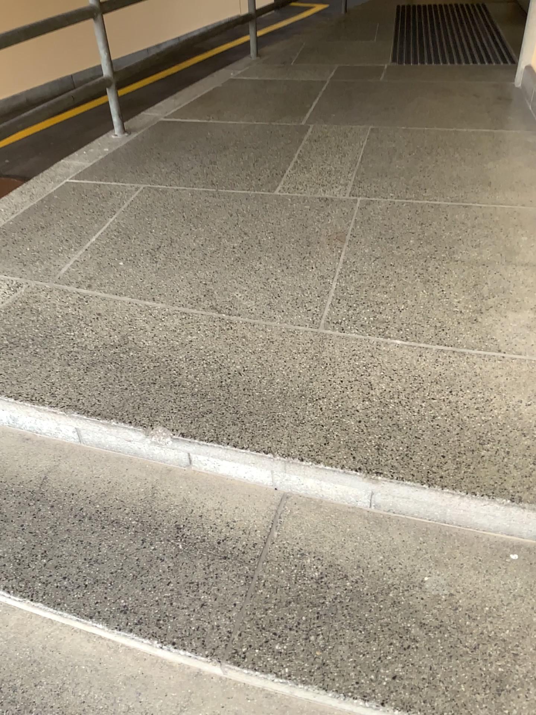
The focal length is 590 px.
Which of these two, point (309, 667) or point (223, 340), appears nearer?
point (309, 667)

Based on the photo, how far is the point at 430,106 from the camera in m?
2.67

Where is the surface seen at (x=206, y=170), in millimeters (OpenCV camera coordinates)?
(-224, -669, 2203)

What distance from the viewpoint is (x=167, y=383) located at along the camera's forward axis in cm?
128

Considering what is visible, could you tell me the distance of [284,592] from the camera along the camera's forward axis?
3.43ft

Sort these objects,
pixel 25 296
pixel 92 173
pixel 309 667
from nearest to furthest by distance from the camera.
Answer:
pixel 309 667, pixel 25 296, pixel 92 173

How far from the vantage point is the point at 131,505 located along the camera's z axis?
1208 millimetres

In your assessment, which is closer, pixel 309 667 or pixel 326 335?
pixel 309 667

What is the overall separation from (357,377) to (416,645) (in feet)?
1.70

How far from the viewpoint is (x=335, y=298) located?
1498mm

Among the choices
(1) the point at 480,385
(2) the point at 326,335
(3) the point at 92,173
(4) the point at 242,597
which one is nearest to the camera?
(4) the point at 242,597

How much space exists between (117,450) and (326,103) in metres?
2.10

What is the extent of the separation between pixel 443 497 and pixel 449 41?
11.3 feet

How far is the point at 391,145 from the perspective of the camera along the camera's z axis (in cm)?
231

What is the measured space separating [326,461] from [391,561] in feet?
0.71

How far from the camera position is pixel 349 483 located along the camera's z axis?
1.12 metres

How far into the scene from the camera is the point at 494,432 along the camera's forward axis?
1117 mm

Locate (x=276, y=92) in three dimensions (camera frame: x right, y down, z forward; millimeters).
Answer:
(48, -1288, 2955)

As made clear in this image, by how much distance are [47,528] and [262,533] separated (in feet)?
1.40

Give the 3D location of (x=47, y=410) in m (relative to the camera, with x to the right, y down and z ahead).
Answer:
(-0.47, 0.13, 1.26)

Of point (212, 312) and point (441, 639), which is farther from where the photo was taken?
point (212, 312)

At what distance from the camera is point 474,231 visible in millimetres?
1729

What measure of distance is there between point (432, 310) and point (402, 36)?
10.0 ft
